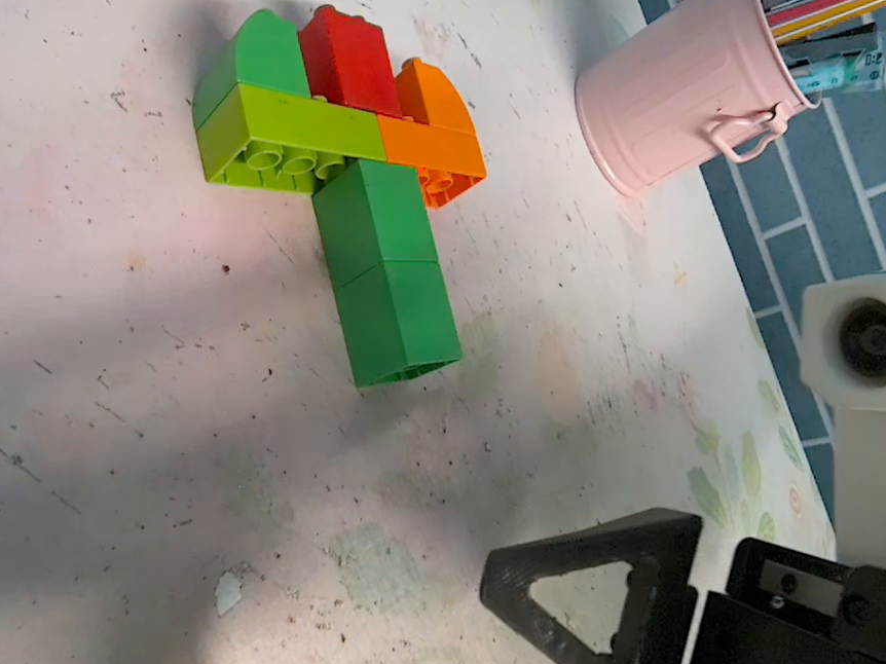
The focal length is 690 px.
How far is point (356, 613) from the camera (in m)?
0.258
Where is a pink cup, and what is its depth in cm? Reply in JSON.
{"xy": [688, 95], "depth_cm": 41.9}
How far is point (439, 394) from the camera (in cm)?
31.4
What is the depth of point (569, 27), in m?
0.490
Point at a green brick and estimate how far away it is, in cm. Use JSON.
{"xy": [372, 214], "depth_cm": 26.6}
